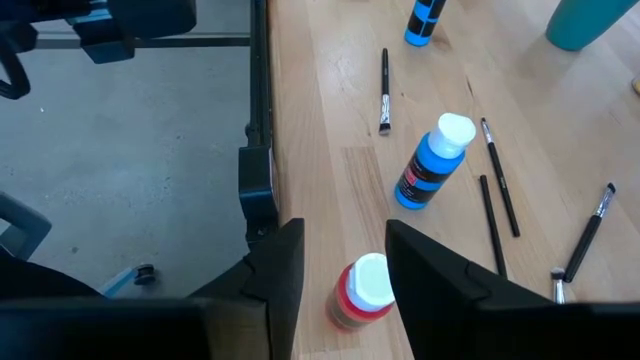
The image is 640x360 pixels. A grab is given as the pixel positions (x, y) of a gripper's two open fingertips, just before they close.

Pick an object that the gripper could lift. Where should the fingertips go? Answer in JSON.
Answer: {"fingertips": [[407, 135], [472, 173]]}

